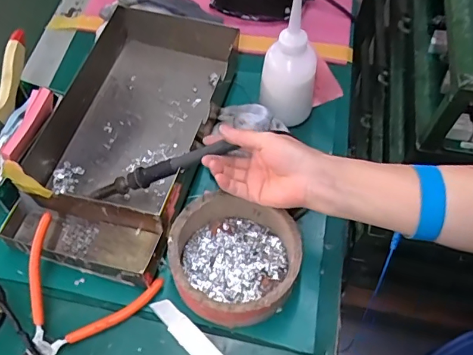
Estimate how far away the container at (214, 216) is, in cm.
44.9
